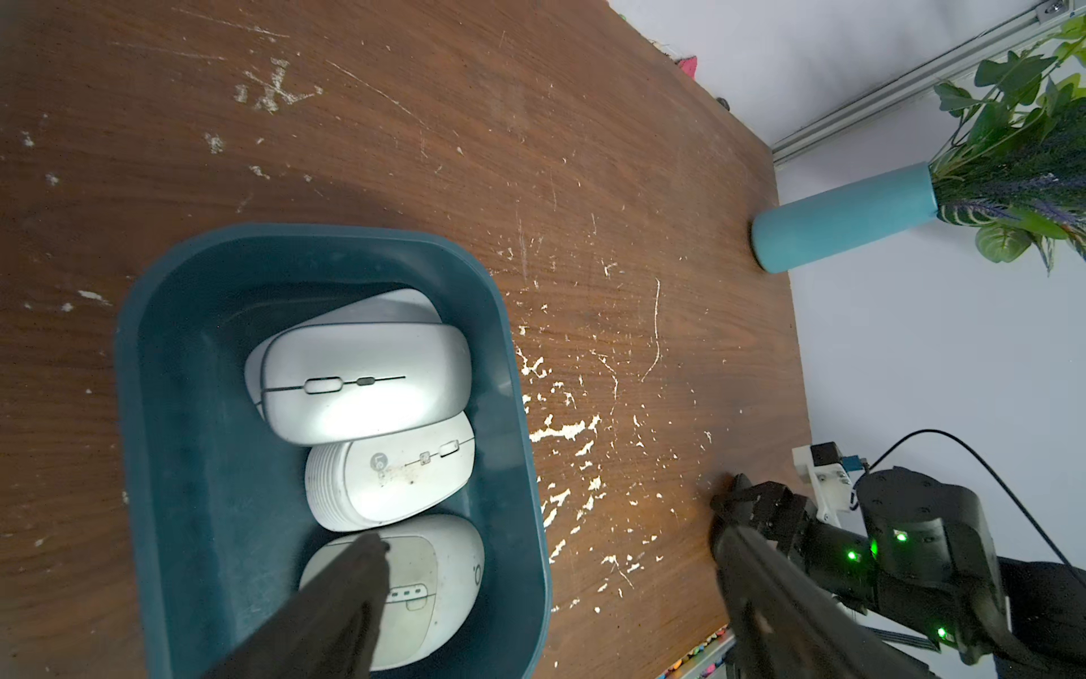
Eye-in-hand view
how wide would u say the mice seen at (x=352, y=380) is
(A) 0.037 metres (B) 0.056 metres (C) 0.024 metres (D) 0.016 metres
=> B
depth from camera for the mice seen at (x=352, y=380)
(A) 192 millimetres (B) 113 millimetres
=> A
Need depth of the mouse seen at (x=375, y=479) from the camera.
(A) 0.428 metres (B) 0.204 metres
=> B
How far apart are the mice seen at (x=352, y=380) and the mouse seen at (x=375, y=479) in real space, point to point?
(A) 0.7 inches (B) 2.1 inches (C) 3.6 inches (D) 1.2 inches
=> B
